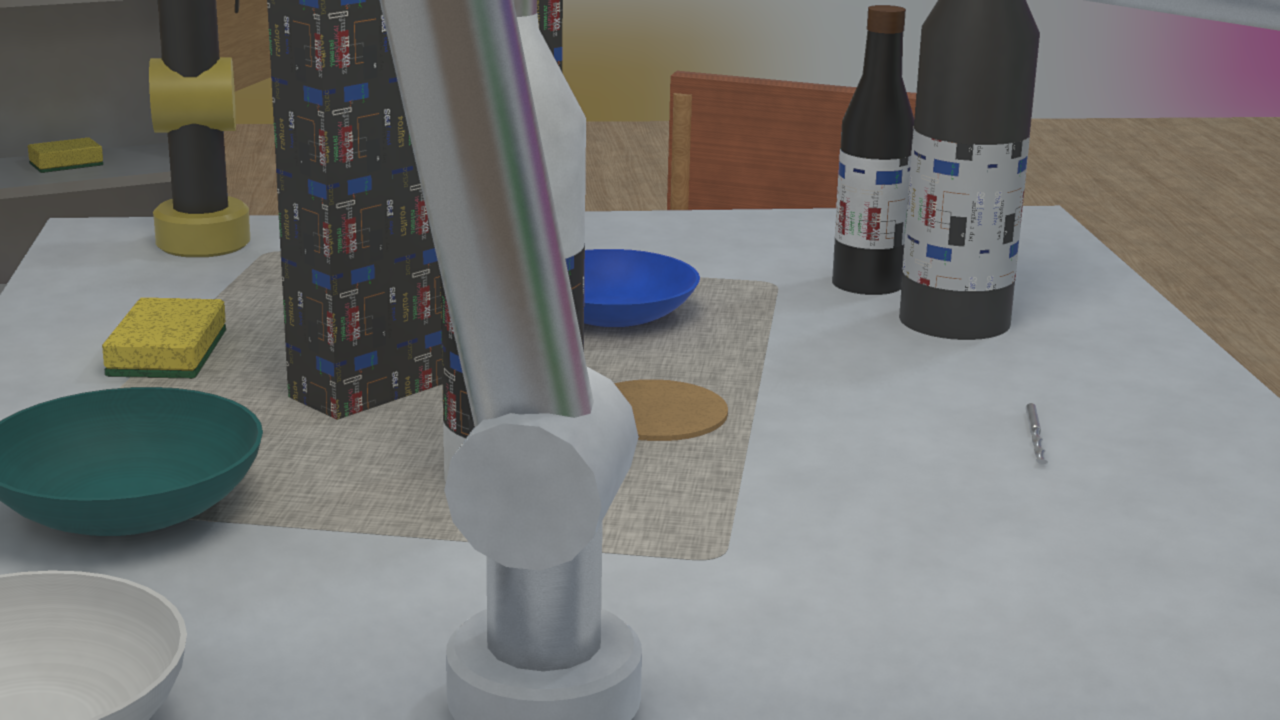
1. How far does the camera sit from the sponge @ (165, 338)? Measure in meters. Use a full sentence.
The range from the camera to the sponge @ (165, 338) is 1.31 metres.
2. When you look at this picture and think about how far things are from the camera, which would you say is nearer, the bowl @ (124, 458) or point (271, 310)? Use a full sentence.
Between the bowl @ (124, 458) and point (271, 310), the one that comes first in depth is the bowl @ (124, 458).
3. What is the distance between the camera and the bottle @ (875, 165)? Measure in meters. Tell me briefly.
The depth at the bottle @ (875, 165) is 1.47 metres.
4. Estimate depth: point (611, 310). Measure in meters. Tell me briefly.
The photo places point (611, 310) at a depth of 1.38 metres.
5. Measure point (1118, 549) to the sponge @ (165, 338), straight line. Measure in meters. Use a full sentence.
Point (1118, 549) and the sponge @ (165, 338) sit about 0.67 metres from each other.
